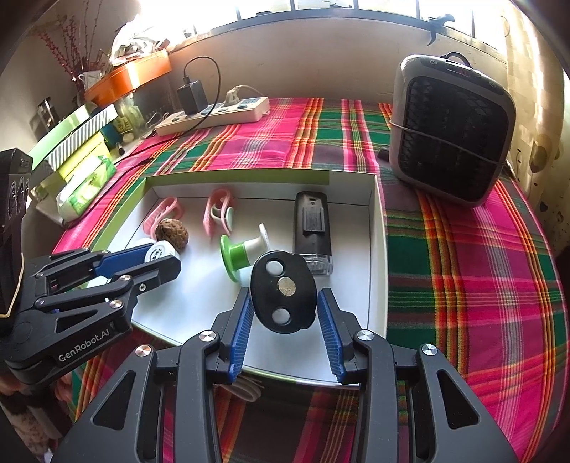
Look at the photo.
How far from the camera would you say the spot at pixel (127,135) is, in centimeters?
43.9 centimeters
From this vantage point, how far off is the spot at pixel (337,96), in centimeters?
42.5 centimeters
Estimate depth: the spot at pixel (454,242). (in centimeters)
14.7 centimeters
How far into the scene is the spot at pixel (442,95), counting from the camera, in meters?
0.108 meters
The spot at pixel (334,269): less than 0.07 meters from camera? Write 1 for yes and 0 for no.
0
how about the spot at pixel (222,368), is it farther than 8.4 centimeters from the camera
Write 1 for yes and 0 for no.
0
